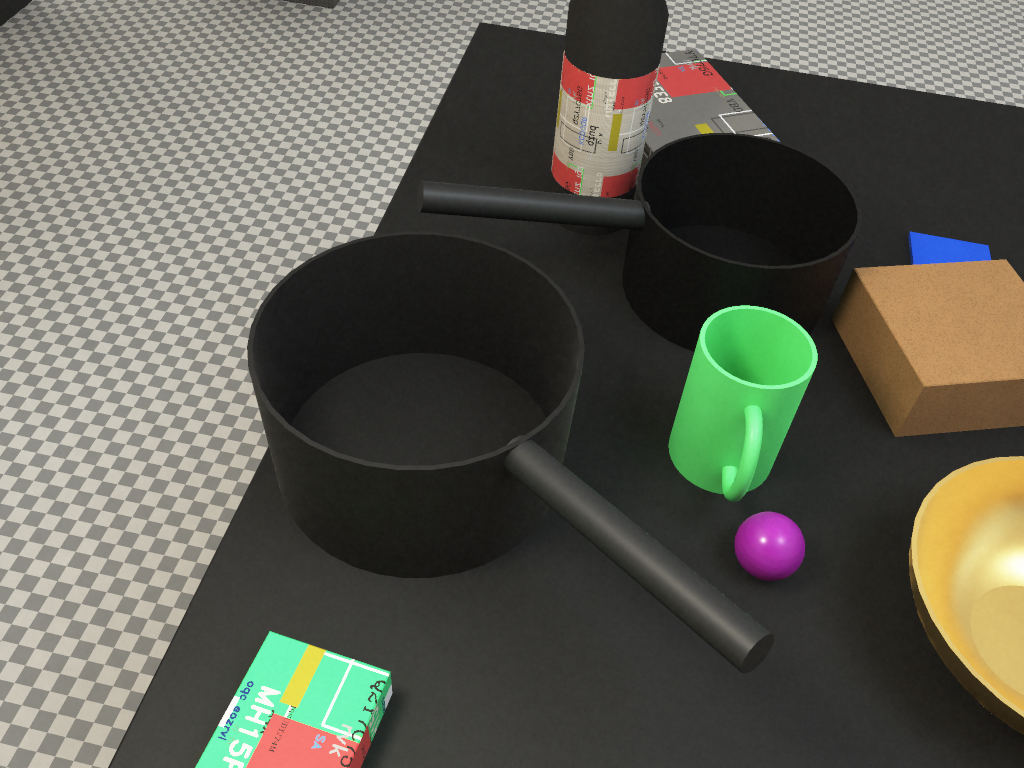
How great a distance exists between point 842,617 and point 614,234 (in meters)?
0.385

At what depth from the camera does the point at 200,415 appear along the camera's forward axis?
5.155 feet

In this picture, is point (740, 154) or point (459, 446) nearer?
point (459, 446)

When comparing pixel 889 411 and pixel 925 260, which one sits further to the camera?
pixel 925 260

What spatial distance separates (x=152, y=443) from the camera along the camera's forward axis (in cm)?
152.6

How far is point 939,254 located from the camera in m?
0.819

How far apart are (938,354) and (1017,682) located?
225 mm

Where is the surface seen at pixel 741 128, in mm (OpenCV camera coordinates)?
(215, -239, 872)

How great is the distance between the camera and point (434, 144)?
89.7cm

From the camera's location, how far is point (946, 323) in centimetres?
68.2

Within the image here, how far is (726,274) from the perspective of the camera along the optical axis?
662 mm

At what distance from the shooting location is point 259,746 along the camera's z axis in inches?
18.72

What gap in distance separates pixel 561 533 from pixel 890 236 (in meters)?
0.451

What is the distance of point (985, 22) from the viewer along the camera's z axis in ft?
8.970

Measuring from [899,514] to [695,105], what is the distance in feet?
1.477

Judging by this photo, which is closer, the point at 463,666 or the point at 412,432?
the point at 463,666

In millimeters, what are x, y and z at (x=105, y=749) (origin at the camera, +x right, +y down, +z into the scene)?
(-521, 468, 1194)
